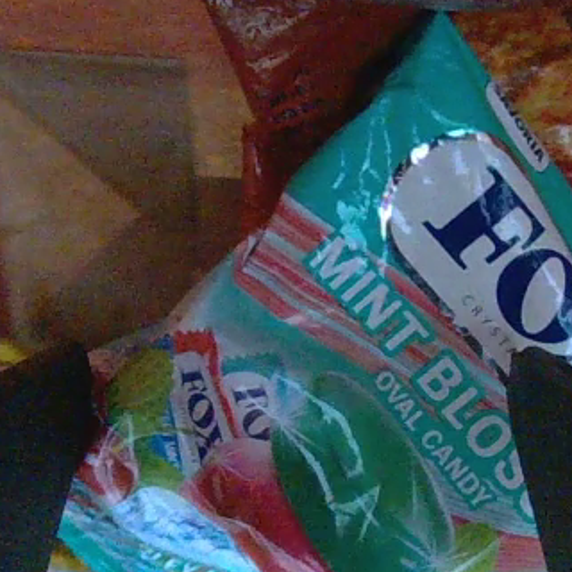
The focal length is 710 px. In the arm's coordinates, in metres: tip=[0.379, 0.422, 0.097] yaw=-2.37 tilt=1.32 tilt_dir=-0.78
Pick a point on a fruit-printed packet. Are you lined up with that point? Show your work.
Fruit-printed packet: at (299, 496)
Going straight down, the gripper lands at: (311, 354)
Gap right in the picture ≈ -0.002 m
Gap up in the picture ≈ -0.028 m
Picture right, in the arm's axes = (cos(yaw), sin(yaw)) = (cos(-2.37), sin(-2.37)) = (-0.717, -0.697)
Picture up, in the arm's axes = (-sin(yaw), cos(yaw)) = (0.697, -0.717)
Move = gap right * picture right + gap up * picture up = -0.002 * (-0.717, -0.697) + (-0.028) * (0.697, -0.717) = (-0.018, 0.021) m
New position = tip + move = (0.379, 0.422) + (-0.018, 0.021) = (0.361, 0.443) m
Length of the move = sqrt((-0.018)^2 + 0.021^2) = 0.028 m
Lined up (within 0.02 m)? 0.028 >= 0.02, so no
